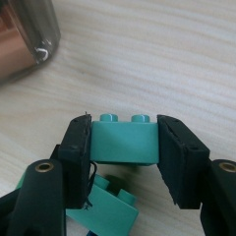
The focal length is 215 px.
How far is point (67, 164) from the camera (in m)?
0.073
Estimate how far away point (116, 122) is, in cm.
9.7
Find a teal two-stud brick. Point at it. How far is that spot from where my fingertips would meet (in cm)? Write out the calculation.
Where the fingertips would meet: pixel (122, 130), depth: about 11.2 cm
Teal two-stud brick: pixel (123, 142), depth: about 9.4 cm
Forward = object depth - fingertip depth = 9.4 - 11.2 = -1.8 cm
Right of the fingertips: about -0.1 cm
Down from the fingertips: about 0.4 cm
Total distance = sqrt(forward^2 + right^2 + down^2) = sqrt((-1.8)^2 + (-0.1)^2 + 0.4^2) = 1.8 cm
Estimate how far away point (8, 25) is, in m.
0.138
